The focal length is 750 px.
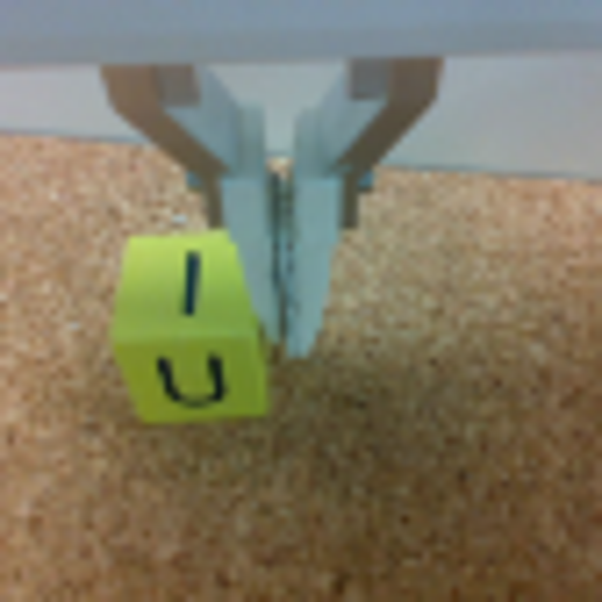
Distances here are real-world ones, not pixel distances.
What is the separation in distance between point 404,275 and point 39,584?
12.9cm

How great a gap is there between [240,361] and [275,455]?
0.096 ft

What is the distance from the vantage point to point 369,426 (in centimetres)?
19.6

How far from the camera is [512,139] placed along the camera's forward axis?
0.838 feet

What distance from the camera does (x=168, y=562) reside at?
17.3 centimetres

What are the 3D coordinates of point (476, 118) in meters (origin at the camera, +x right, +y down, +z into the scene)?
(0.056, -0.061, 0.252)

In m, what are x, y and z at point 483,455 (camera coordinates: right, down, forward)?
(0.044, 0.039, 0.190)

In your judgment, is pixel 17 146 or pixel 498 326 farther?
pixel 17 146

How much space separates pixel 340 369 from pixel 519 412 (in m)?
0.049

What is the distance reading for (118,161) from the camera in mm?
264

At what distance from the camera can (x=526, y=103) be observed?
9.71 inches

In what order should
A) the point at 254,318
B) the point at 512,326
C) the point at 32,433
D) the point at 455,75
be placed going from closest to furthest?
the point at 254,318
the point at 32,433
the point at 512,326
the point at 455,75

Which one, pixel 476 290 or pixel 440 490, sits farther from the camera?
pixel 476 290

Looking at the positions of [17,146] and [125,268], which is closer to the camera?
[125,268]

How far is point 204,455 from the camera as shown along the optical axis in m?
0.191

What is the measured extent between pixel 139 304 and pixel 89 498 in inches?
1.95

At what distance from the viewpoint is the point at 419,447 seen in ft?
0.629

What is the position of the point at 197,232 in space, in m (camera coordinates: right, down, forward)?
(-0.036, -0.022, 0.242)

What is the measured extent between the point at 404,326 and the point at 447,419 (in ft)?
0.106

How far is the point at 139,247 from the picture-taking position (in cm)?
18.7

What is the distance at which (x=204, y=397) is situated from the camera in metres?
0.188

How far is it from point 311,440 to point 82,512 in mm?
58

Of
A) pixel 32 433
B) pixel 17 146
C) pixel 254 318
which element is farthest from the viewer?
pixel 17 146
